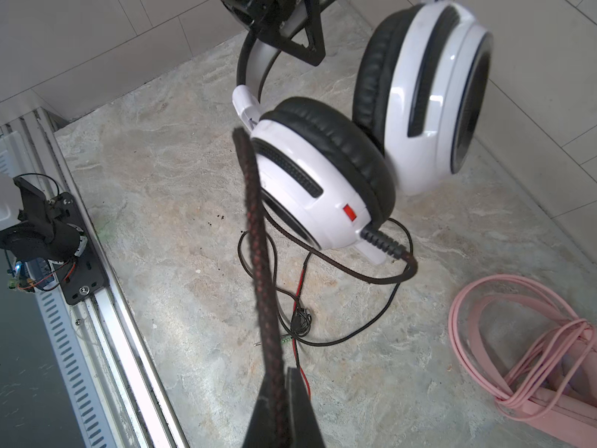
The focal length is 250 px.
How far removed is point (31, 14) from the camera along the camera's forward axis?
429 mm

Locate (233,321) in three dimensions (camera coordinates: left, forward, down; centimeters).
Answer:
(11.3, 41.3, 15.7)

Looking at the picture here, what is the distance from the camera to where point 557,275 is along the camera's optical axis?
46.6 cm

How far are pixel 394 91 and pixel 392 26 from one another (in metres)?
0.036

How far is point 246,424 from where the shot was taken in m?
0.368

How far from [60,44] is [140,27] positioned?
150 millimetres

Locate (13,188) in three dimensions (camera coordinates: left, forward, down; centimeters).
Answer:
(36.3, 29.9, -4.3)

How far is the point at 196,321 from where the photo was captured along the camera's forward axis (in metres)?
0.411

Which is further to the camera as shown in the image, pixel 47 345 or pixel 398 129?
pixel 47 345

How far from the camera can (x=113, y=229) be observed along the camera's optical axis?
17.84 inches

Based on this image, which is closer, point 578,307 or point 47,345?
point 47,345

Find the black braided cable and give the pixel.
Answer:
[254, 217]

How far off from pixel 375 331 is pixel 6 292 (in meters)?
0.649

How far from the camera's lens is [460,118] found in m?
0.138

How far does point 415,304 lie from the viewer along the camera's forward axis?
43.7cm

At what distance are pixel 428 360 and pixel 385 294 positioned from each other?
0.114 m

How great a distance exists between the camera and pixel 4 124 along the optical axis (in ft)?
1.663

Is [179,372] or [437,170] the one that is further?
[179,372]

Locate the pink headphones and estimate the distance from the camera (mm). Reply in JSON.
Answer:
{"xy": [557, 387], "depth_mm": 341}
